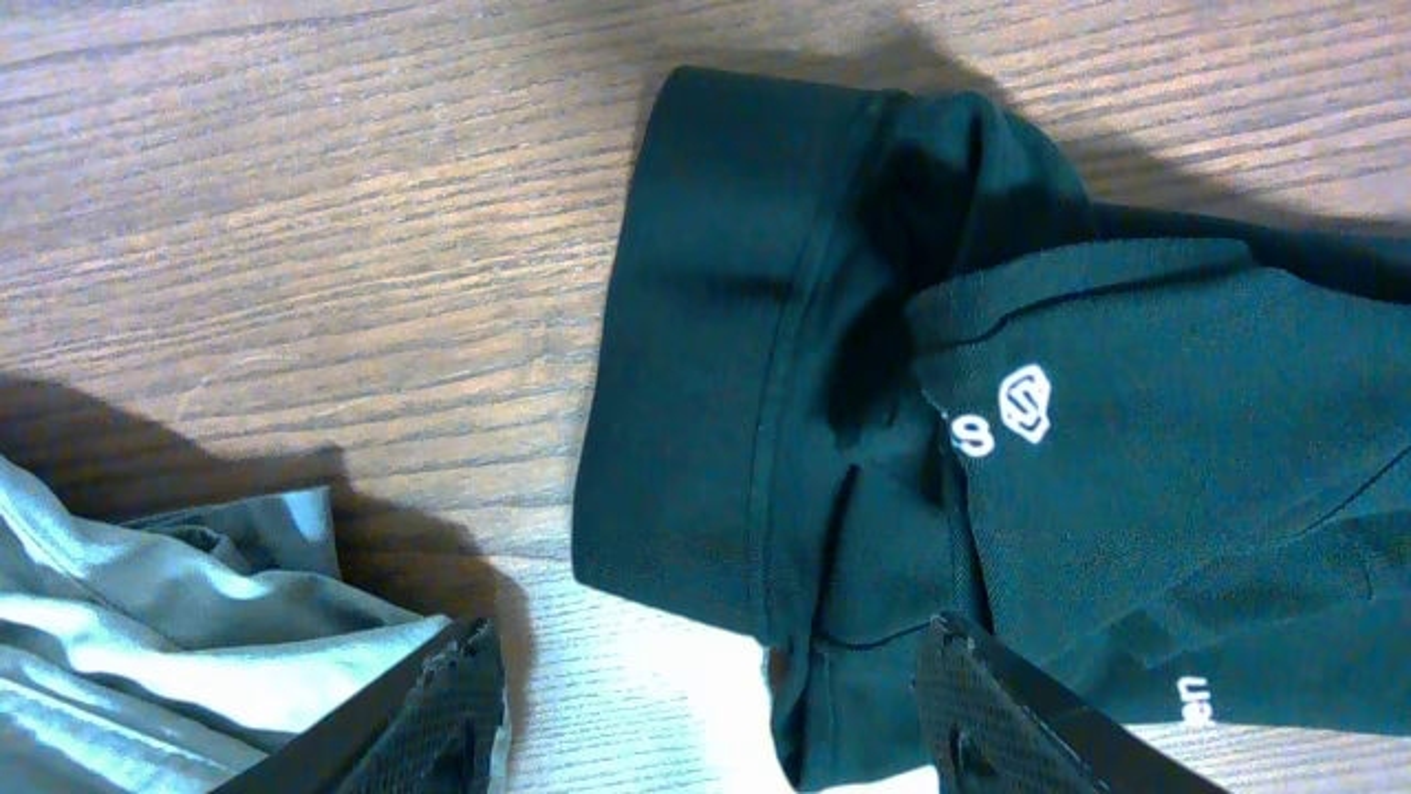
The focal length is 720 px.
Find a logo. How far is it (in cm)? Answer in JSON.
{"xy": [1026, 389], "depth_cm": 18.0}
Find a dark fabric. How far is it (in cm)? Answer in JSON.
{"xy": [878, 267], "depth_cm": 22.2}
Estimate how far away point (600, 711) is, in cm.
25.7
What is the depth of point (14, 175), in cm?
23.9
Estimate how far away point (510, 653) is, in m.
0.255
